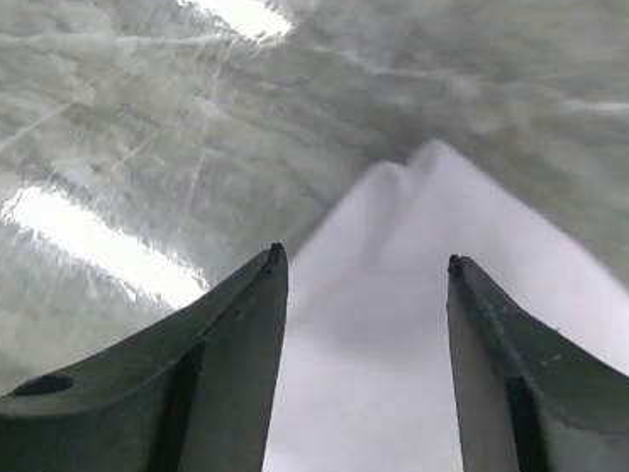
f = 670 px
Operator: the depth at the spot at (x=394, y=455)? [m]
Robot: The camera is 0.227 metres from the spot at (x=394, y=455).
Operator: depth of the spot at (x=267, y=418)
[m]
Robot: Maybe 0.133 metres.
Operator: Does the spot at (x=311, y=311) lie beyond 0.3 metres of the camera? Return a boolean.
Robot: False
Operator: Are the camera and the spot at (x=102, y=455) less than 0.03 metres apart? Return a boolean.
Robot: False
Operator: For the log: distance between the spot at (x=394, y=455) and the spot at (x=102, y=455)? [m]
Robot: The distance is about 0.180 metres.
